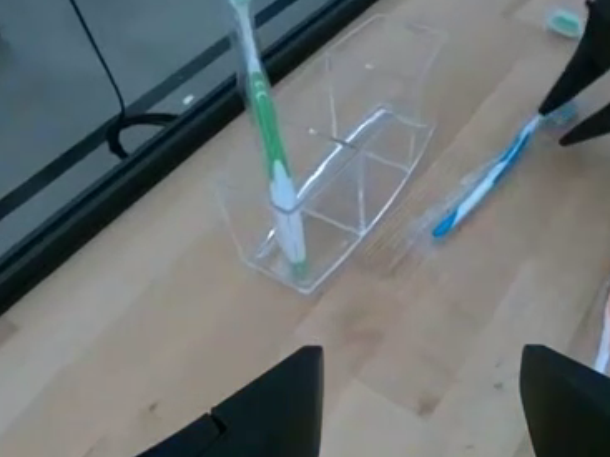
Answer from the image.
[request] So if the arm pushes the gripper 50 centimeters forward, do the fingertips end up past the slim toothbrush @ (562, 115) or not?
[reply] Yep.
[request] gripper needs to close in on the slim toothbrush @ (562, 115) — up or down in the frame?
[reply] Up.
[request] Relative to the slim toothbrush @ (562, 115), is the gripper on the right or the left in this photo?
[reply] Left.
